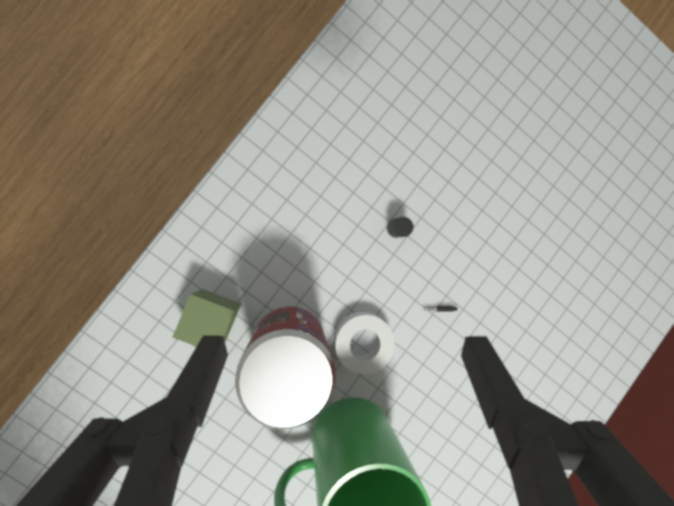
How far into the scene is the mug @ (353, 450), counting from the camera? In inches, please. Somewhere near 10.9 inches.
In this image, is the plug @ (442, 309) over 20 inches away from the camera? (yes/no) no
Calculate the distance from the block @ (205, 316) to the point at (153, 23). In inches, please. They're about 51.2 inches apart.
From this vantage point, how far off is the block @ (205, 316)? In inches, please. Depth: 12.2 inches.
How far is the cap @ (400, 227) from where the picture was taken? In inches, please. Around 13.6 inches.
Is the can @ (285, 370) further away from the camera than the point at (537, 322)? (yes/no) no
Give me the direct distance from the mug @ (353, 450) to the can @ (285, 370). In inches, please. The distance is about 3.6 inches.
